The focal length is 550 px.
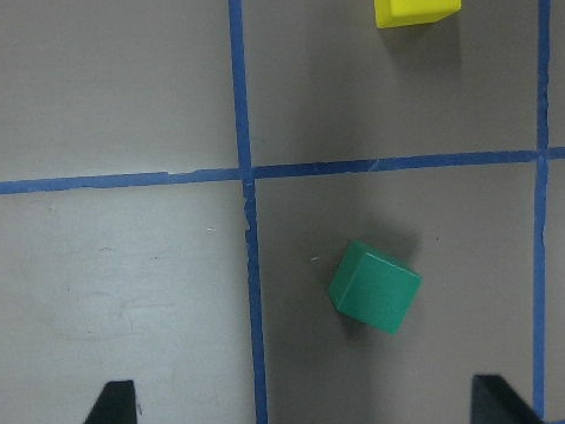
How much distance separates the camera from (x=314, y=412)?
0.473 meters

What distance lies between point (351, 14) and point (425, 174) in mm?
139

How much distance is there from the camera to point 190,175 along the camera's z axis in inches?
17.01

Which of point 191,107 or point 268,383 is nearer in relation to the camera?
point 191,107

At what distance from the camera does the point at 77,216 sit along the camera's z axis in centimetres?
42.9

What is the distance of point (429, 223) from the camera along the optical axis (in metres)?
0.455

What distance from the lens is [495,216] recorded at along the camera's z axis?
1.504 feet

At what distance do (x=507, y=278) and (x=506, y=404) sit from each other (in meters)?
0.364

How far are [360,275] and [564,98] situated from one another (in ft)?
0.727

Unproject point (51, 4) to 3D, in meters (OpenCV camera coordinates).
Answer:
(-0.174, -0.157, 0.401)

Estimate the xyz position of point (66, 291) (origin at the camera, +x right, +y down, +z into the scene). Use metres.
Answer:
(-0.174, 0.065, 0.439)

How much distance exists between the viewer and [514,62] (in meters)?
0.439

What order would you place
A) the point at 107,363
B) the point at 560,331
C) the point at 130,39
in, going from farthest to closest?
1. the point at 560,331
2. the point at 107,363
3. the point at 130,39

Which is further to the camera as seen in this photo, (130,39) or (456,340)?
(456,340)

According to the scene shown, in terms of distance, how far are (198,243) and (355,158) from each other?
14.4 centimetres

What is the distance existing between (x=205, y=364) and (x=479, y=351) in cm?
23.1

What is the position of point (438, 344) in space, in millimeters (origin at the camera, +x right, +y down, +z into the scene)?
(131, 111, 473)

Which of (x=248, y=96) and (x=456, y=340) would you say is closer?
(x=248, y=96)

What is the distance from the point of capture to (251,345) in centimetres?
45.9

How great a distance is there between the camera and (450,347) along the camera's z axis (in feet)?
1.556

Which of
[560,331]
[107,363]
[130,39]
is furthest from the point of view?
[560,331]

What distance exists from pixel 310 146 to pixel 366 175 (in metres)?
0.051

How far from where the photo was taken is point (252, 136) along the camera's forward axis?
43.1 centimetres
